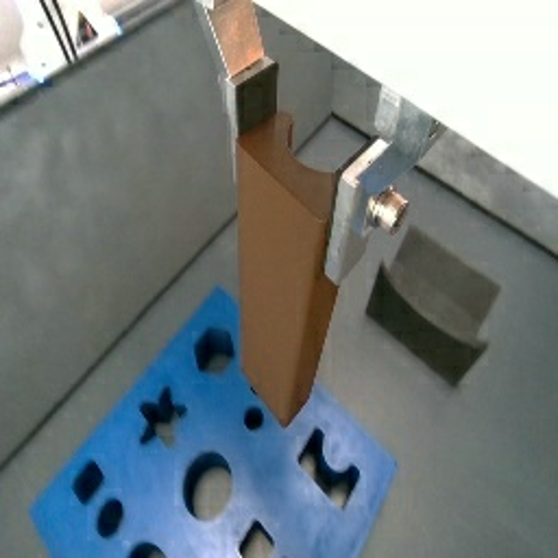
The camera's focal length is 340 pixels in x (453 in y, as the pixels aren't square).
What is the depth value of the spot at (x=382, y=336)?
Roughly 41.6 cm.
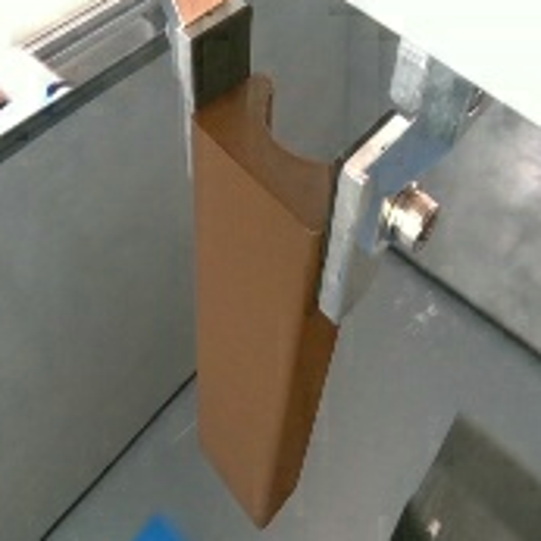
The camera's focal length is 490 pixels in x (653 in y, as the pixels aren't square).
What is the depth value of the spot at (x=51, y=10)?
Roughly 85.2 cm.
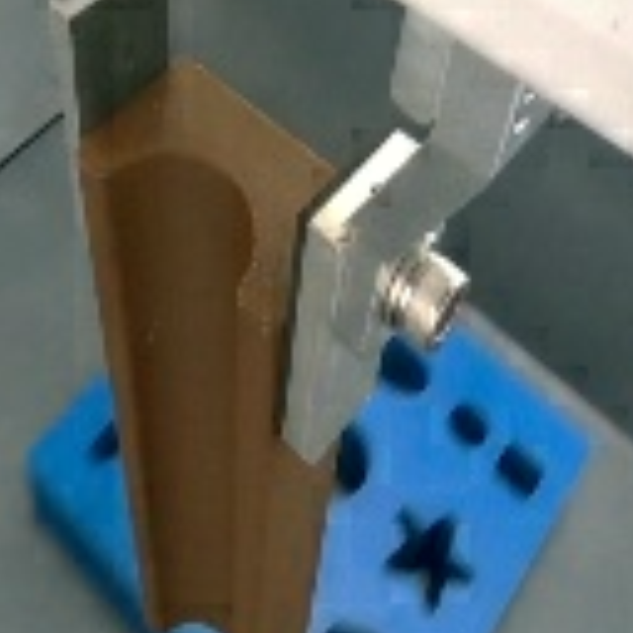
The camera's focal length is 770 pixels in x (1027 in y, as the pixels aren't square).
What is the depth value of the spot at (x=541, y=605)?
Roughly 46.6 cm.
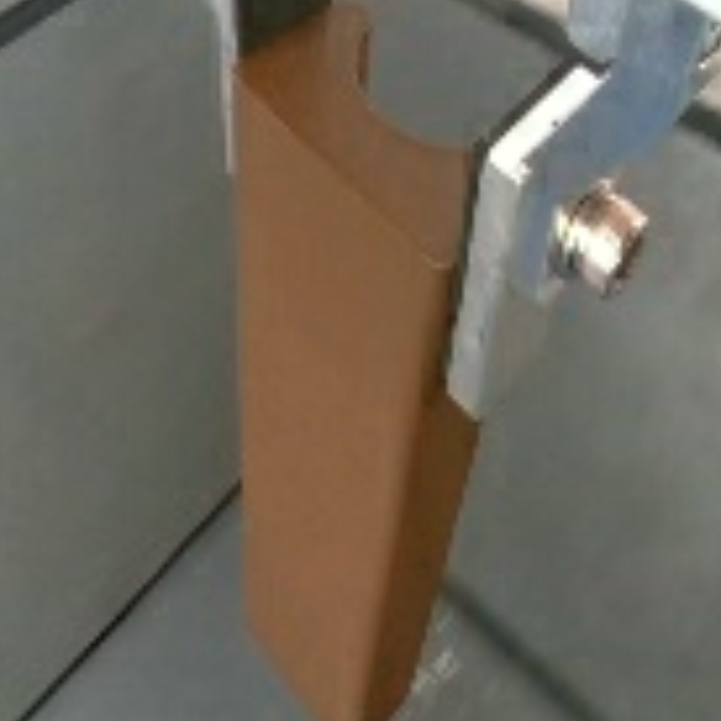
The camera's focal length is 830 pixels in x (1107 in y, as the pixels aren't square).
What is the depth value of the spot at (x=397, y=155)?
Roughly 13.3 cm.
